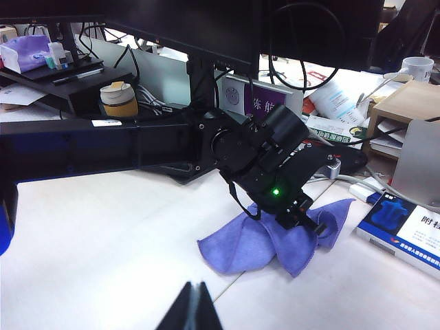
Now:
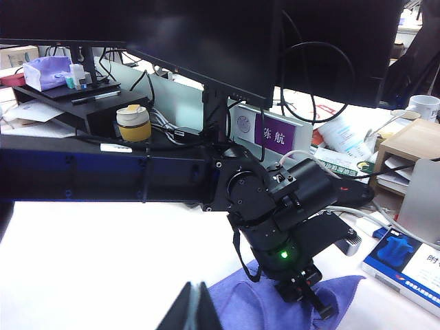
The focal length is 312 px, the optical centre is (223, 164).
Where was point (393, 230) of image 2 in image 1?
[387, 194]
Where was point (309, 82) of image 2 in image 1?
[298, 49]
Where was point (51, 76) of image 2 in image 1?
[30, 57]
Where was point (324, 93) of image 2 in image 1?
[314, 58]
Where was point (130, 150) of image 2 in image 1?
moved
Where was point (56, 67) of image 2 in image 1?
[34, 47]
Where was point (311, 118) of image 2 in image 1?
[302, 86]
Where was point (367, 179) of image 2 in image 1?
[360, 144]
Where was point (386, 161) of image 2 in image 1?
[379, 125]
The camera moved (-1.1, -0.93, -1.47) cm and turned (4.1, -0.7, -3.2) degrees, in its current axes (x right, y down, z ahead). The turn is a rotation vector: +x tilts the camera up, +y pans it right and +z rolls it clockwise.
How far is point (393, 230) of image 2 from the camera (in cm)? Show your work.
In image 1: (387, 194)
Lens distortion: small
Without the rotation = (387, 194) rotated by (-4.1, 0.7, 3.2) degrees = (391, 226)
Disparity in y = 226 - 230 = -4 px, too small to triangulate
Depth ≈ 54.7 cm
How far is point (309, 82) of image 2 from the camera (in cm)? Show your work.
In image 1: (298, 49)
Lens distortion: small
Without the rotation = (298, 49) rotated by (-4.1, 0.7, 3.2) degrees = (306, 78)
Disparity in y = 78 - 82 = -4 px, too small to triangulate
Depth ≈ 70.3 cm
